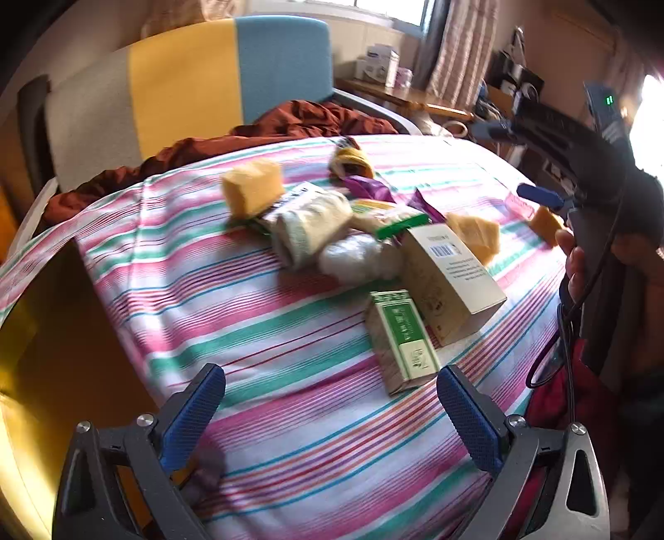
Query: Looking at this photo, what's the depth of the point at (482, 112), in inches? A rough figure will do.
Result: Somewhere near 47 inches.
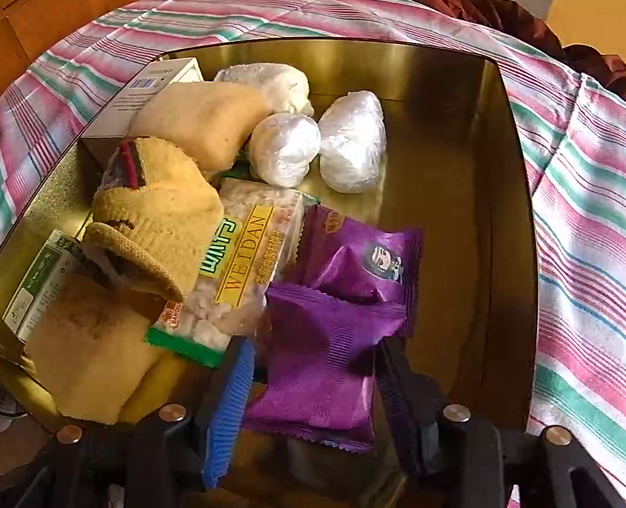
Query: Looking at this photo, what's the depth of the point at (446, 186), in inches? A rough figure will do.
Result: Somewhere near 8 inches.
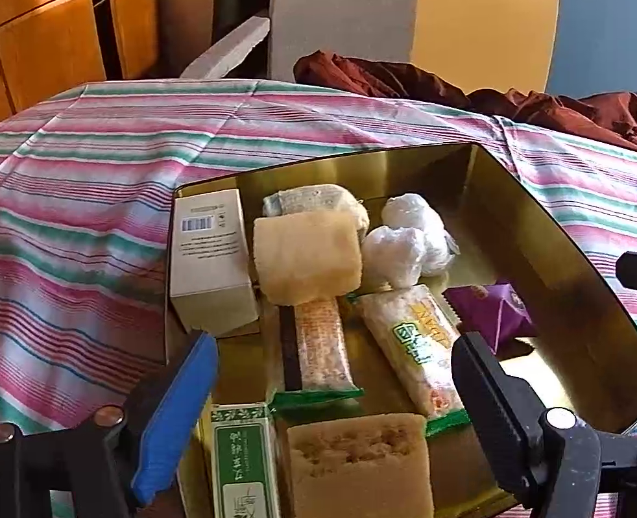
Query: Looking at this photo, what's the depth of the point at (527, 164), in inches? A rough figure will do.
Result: Somewhere near 17 inches.
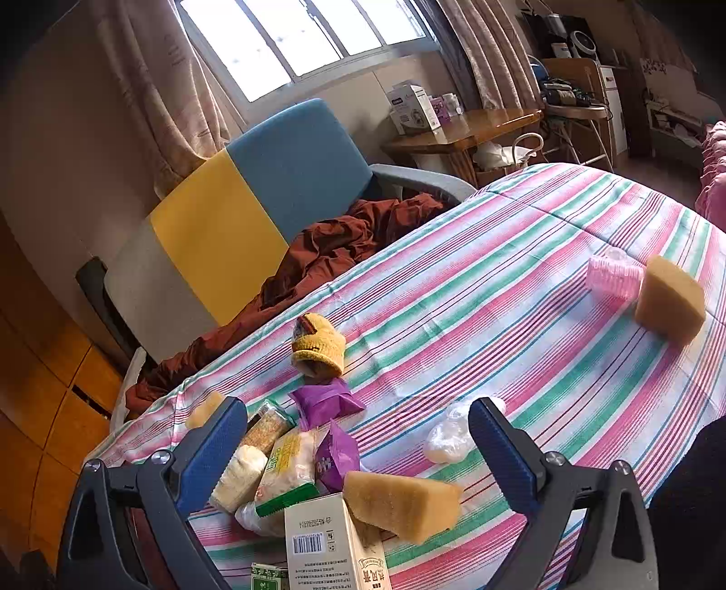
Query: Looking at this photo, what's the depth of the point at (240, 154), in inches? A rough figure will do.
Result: Somewhere near 30 inches.
